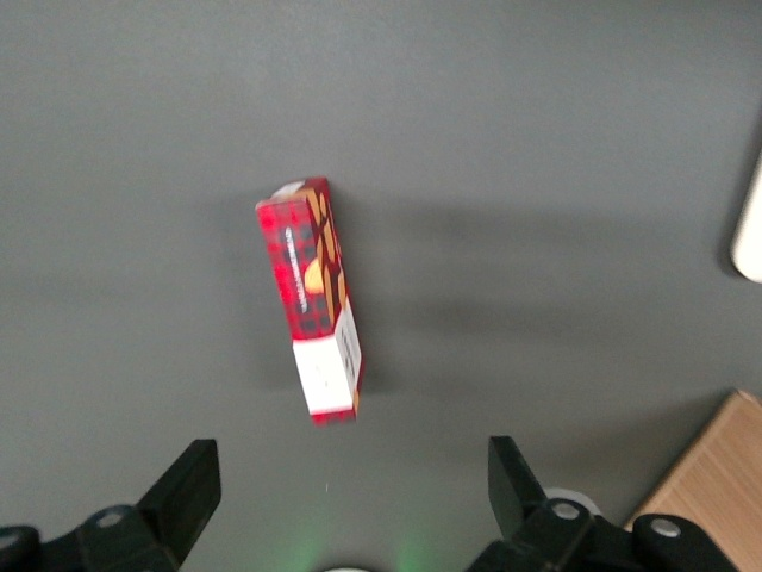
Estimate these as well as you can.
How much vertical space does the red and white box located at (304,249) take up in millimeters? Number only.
105
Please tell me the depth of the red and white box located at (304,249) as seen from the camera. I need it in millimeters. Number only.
372
